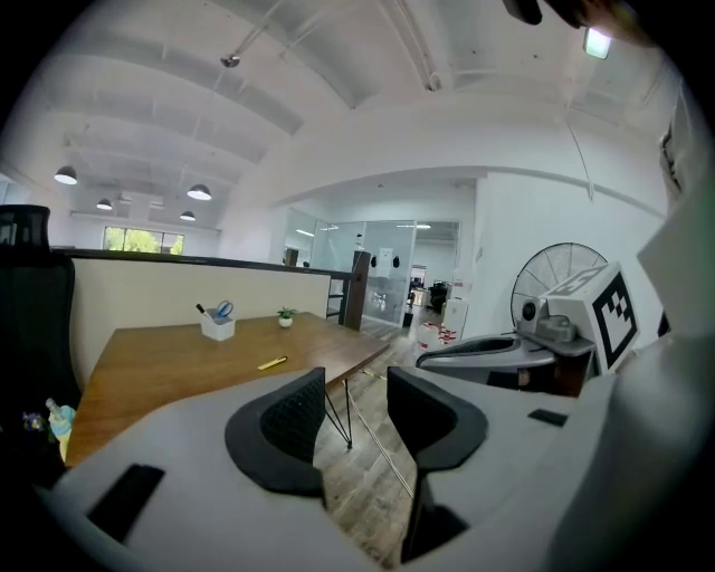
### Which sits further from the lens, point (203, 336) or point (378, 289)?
point (378, 289)

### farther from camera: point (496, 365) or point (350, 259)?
point (350, 259)

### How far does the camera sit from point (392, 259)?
3.68 m

